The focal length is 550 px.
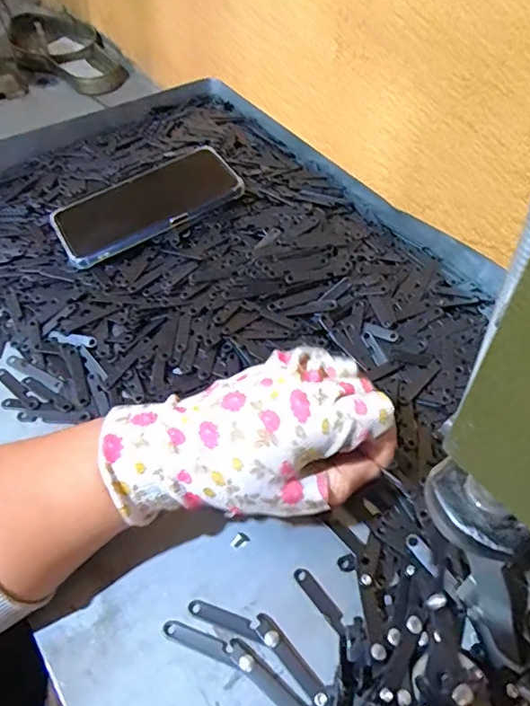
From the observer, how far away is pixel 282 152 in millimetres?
558

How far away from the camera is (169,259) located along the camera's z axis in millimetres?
467

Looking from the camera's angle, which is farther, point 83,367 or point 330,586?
point 83,367

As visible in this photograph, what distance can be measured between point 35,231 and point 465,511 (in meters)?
0.481

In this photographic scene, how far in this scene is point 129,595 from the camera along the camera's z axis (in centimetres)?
31.0

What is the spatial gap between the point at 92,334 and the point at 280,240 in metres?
0.174

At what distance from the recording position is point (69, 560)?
28.6 centimetres

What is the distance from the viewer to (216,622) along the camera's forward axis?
0.982 ft

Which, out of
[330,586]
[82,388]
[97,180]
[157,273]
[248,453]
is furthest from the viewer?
[97,180]

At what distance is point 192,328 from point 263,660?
0.230 meters

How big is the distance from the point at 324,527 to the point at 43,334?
0.258 metres

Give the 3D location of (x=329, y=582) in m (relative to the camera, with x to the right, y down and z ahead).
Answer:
(0.037, 0.130, 0.312)

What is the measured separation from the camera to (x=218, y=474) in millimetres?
268

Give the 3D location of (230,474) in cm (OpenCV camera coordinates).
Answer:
(-1.7, 5.9, 26.7)

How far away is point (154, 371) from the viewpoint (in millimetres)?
404

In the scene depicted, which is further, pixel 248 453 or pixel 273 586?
pixel 273 586

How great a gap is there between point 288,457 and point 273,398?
0.030m

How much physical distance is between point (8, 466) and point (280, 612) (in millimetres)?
164

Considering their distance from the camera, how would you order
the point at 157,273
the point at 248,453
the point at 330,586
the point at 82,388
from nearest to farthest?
1. the point at 248,453
2. the point at 330,586
3. the point at 82,388
4. the point at 157,273

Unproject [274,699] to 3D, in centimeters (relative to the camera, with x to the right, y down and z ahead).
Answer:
(0.5, 17.3, 27.5)

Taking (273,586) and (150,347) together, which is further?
(150,347)

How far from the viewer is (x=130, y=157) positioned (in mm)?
559

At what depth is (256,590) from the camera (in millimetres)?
311
